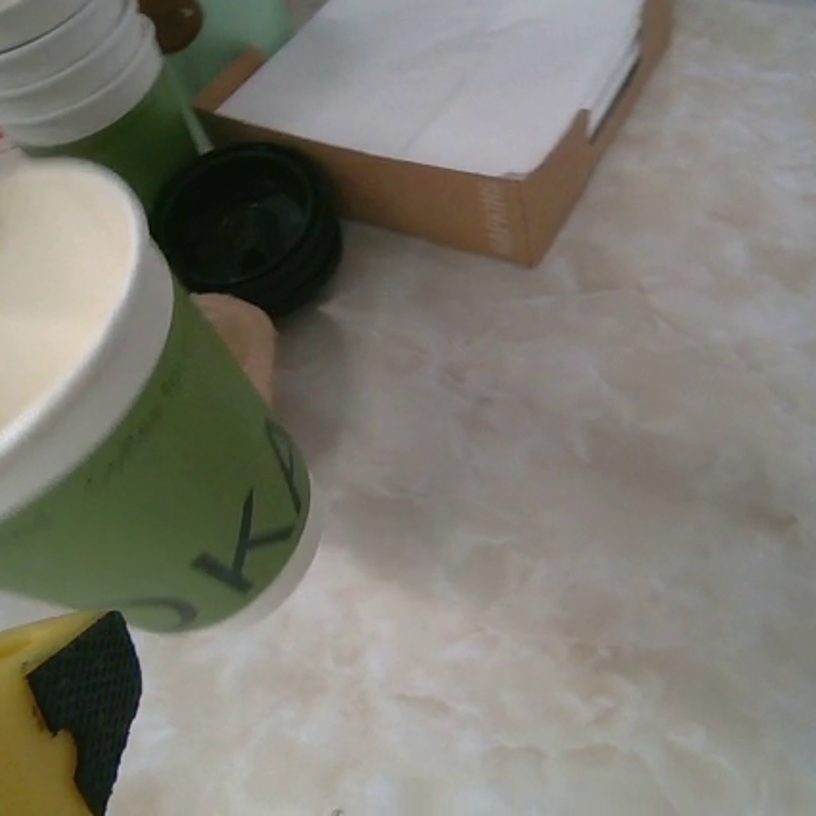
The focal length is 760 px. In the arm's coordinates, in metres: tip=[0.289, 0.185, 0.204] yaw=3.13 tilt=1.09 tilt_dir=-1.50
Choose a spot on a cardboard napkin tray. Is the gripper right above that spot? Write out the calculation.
Cardboard napkin tray: at (460, 79)
Going straight down, the gripper lands at: (590, 814)
Gap right in the image ≈ -0.040 m
Gap up in the image ≈ 0.340 m
Image right, in the arm's axes = (cos(yaw), sin(yaw)) = (cos(3.13), sin(3.13)) = (-1.000, 0.012)
Image up, in the arm's axes = (-sin(yaw), cos(yaw)) = (-0.012, -1.000)
Move = gap right · image right + gap up · image up = -0.040 · (-1.000, 0.012) + 0.340 · (-0.012, -1.000) = (0.036, -0.340) m
Goal = tip + move = (0.289, 0.185) + (0.036, -0.340) = (0.325, -0.155) m
Distance to move = √(0.036² + (-0.340)²) = 0.342 m
Lined up (within 0.02 m)? 0.342 ≥ 0.02, so no
